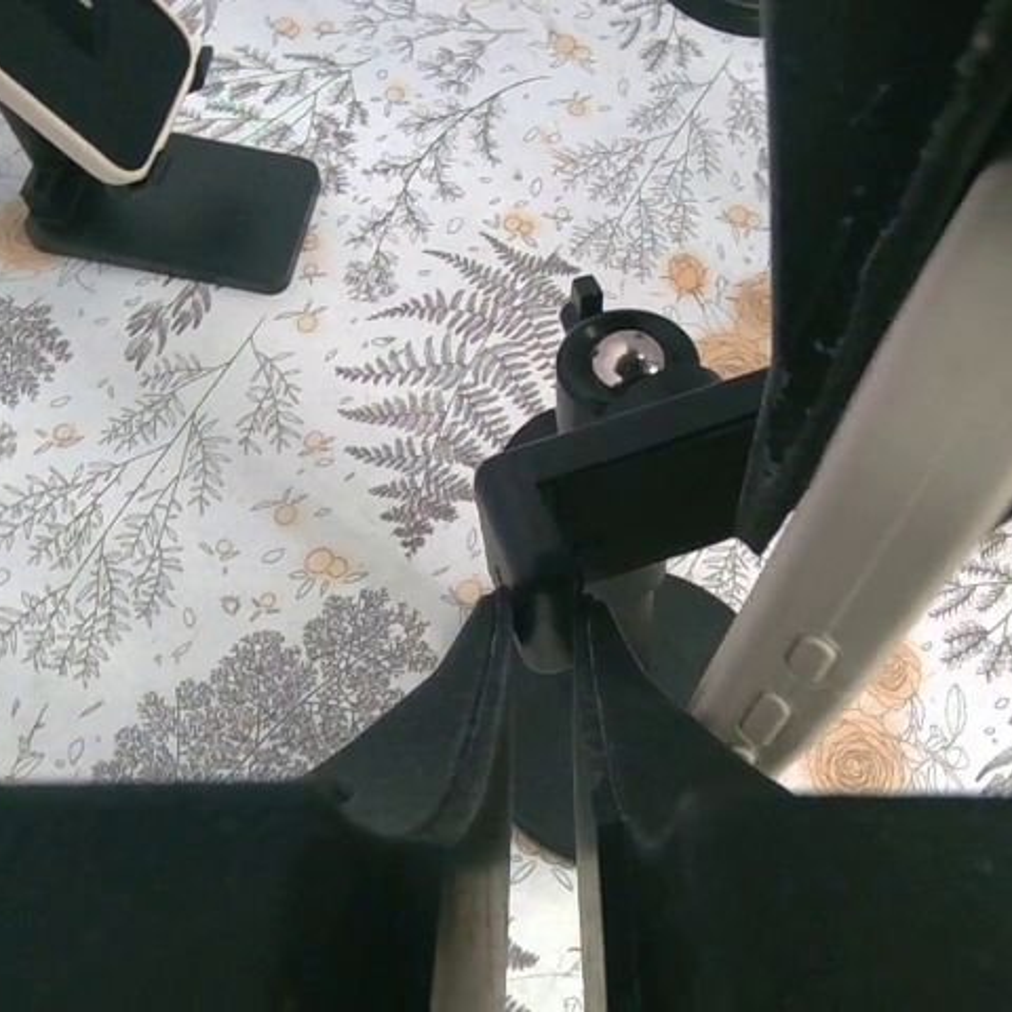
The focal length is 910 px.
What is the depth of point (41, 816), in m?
0.03
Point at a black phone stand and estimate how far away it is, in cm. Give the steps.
Pixel: (205, 222)
Opposite edges: (28, 177), (305, 229)
Apparent size = √((305 − 28)² + (229 − 177)²) = 282 px
Physical size ≈ 11.3 cm
Distance = focal length × physical size / apparent size = 910 × 11.3 / 282 = 36.5 cm
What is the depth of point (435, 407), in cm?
38.6
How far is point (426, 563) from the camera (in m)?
0.36
